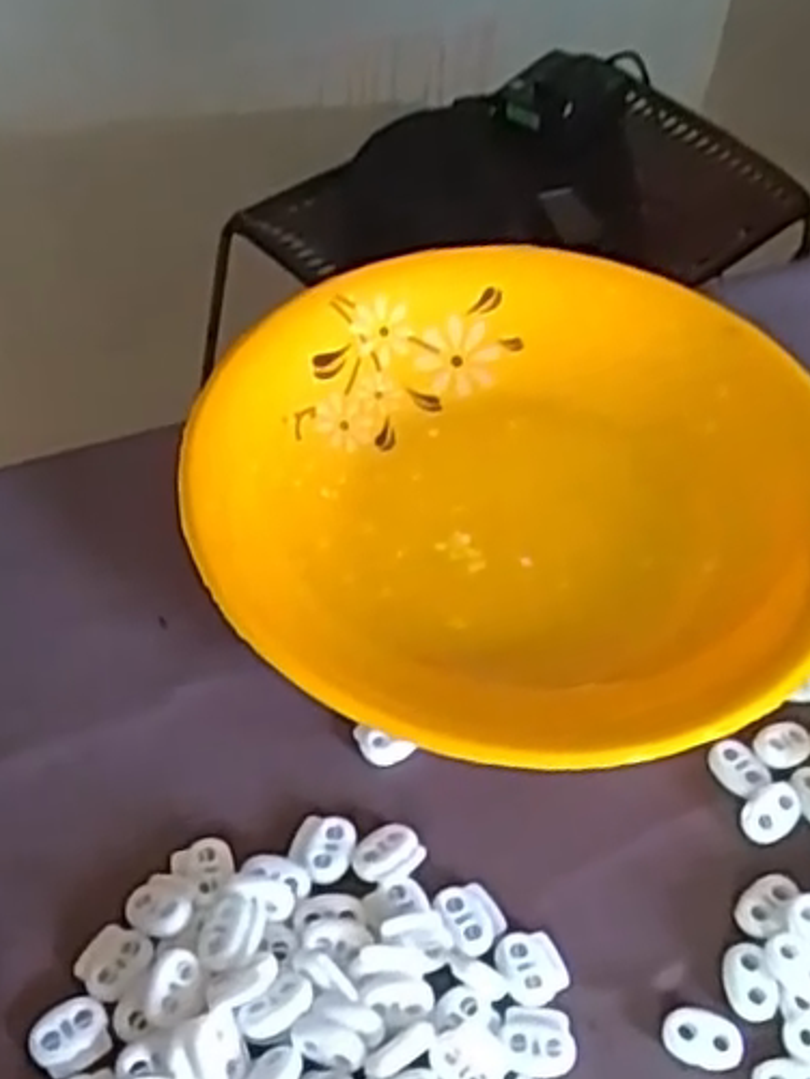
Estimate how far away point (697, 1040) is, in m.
0.349
